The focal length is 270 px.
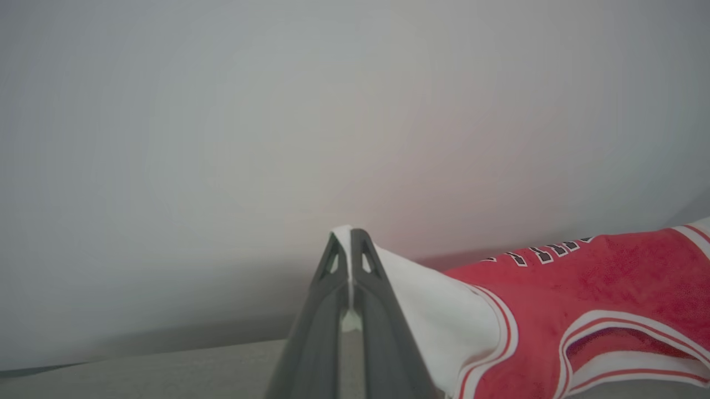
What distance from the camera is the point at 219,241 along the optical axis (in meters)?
0.296

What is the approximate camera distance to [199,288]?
0.327m

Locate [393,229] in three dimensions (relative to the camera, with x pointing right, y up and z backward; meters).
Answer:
(0.049, -0.047, -0.332)

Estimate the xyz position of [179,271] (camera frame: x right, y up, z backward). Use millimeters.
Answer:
(-201, -93, -308)

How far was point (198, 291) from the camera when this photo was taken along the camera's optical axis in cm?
32.8

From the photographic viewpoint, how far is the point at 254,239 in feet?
0.993

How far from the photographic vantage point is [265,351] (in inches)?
9.43

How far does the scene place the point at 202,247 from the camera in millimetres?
296

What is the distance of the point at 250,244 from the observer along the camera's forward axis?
305 mm

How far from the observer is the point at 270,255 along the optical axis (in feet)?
1.047

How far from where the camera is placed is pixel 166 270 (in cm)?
30.4

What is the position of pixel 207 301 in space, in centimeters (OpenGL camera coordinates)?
(-18.4, -14.0, -33.8)
